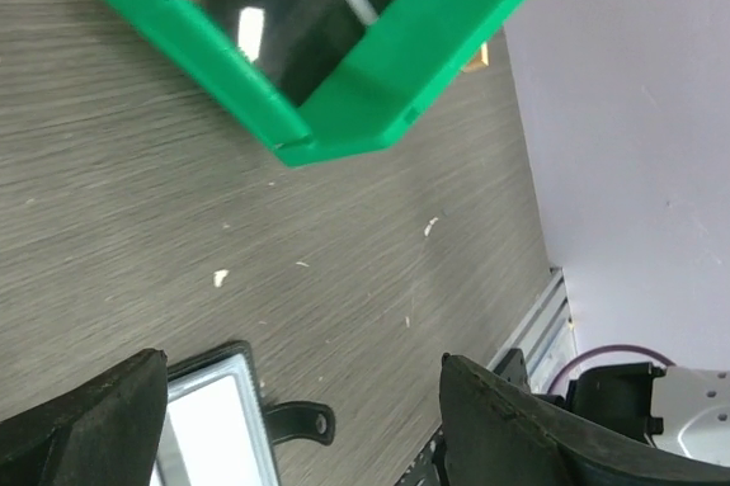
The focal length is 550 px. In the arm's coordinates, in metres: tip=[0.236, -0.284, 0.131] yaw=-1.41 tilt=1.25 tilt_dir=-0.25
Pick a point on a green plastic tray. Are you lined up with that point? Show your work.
Green plastic tray: pixel (410, 55)
Spot straight below the gripper: (87, 376)
Gap right in the picture ~ 0.102 m
Gap up in the picture ~ 0.156 m
Picture right, in the arm's axes = (cos(yaw), sin(yaw)) = (cos(-1.41), sin(-1.41)) = (0.160, -0.987)
Picture up, in the arm's axes = (-sin(yaw), cos(yaw)) = (0.987, 0.160)
Move = gap right * picture right + gap up * picture up = 0.102 * (0.160, -0.987) + 0.156 * (0.987, 0.160) = (0.170, -0.076) m
Target = tip + move = (0.236, -0.284) + (0.170, -0.076) = (0.406, -0.360) m
Distance to move = sqrt(0.170**2 + (-0.076)**2) = 0.186 m
Lined up (within 0.02 m)? 0.186 >= 0.02, so no
